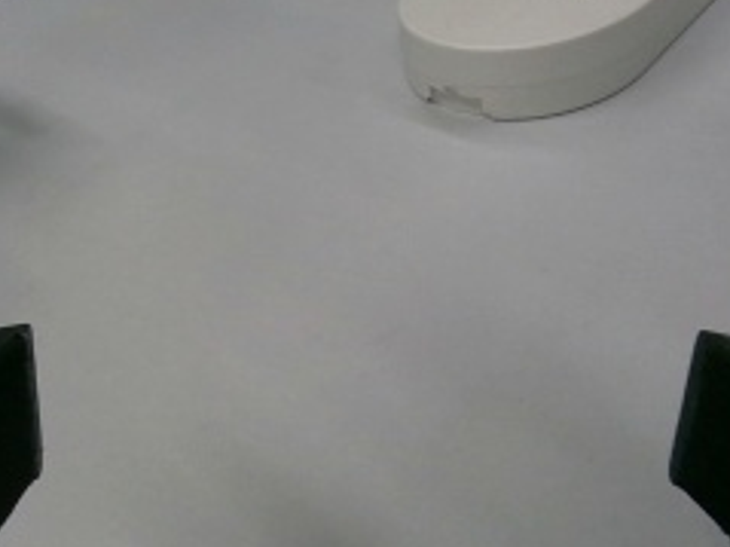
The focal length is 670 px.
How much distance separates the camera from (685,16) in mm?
268

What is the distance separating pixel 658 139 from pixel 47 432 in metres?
0.223

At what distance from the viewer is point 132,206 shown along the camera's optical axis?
10.78 inches

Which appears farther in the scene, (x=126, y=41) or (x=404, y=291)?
(x=126, y=41)

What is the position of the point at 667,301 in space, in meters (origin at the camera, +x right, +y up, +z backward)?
(0.082, -0.008, -0.191)

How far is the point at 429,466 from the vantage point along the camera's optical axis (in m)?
0.171

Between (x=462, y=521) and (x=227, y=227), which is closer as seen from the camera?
(x=462, y=521)

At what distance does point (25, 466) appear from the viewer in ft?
0.262

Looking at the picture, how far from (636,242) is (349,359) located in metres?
0.092

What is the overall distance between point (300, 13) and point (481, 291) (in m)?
0.221

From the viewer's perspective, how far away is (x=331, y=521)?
166 mm

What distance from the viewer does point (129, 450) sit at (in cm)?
19.1

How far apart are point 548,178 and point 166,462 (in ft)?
0.507

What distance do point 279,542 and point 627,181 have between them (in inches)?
6.13

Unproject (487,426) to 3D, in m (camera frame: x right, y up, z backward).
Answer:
(0.031, -0.040, -0.176)

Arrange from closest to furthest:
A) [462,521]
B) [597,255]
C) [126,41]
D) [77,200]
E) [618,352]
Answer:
1. [462,521]
2. [618,352]
3. [597,255]
4. [77,200]
5. [126,41]

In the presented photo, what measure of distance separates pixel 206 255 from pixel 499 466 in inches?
5.17

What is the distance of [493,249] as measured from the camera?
217mm

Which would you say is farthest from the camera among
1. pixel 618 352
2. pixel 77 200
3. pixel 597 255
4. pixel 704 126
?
pixel 77 200

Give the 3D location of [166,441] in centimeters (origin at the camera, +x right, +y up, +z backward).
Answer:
(-5.9, -5.0, -19.1)

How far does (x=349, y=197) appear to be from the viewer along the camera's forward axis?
0.249m

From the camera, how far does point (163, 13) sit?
1.316ft

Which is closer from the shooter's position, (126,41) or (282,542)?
(282,542)
